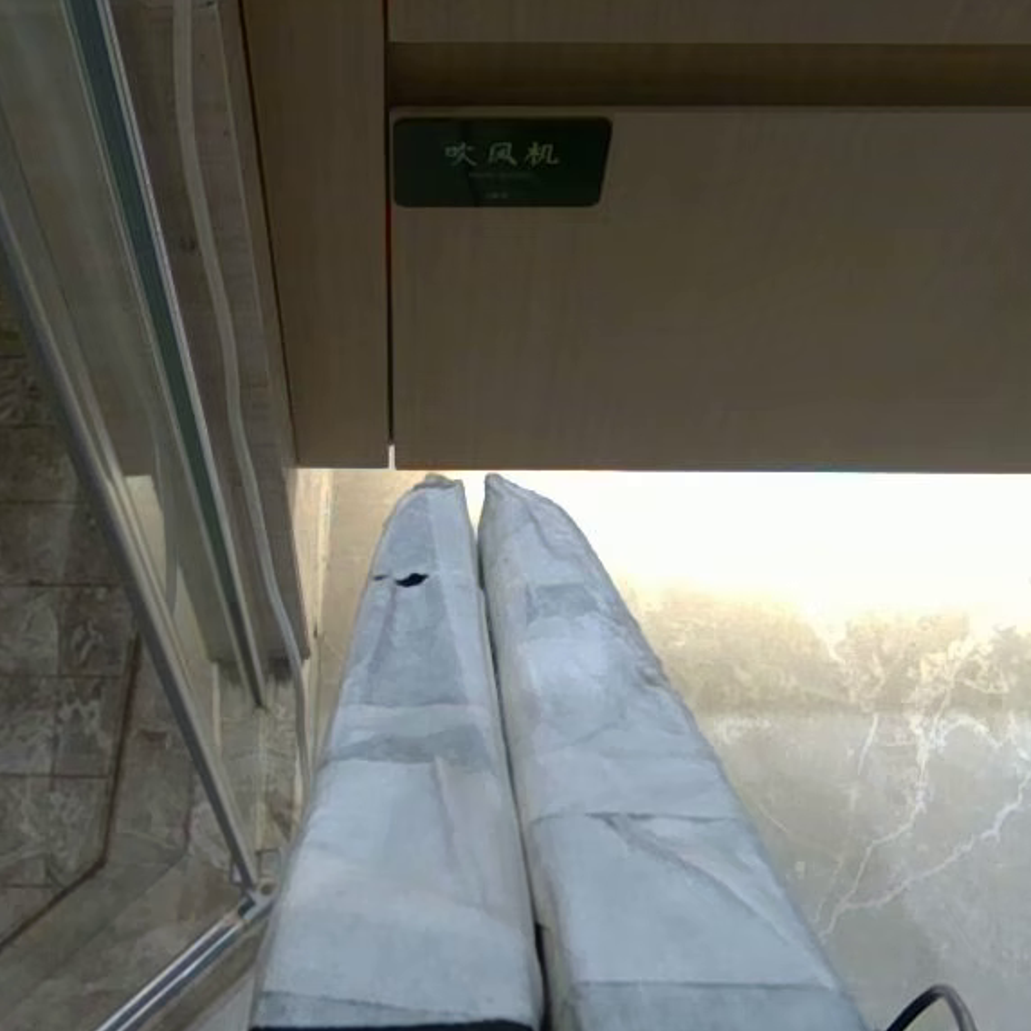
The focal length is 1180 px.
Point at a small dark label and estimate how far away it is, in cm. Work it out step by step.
Pixel: (467, 159)
Opposite edges: (392, 162), (604, 162)
Size in the image = 604 - 392 = 212 px
Physical size ≈ 9.3 cm
Depth = focal length × physical size / size in the image = 1180 × 9.3 / 212 = 51.8 cm
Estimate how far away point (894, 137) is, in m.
0.506
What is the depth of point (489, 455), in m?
0.685
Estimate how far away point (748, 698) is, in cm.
81.3
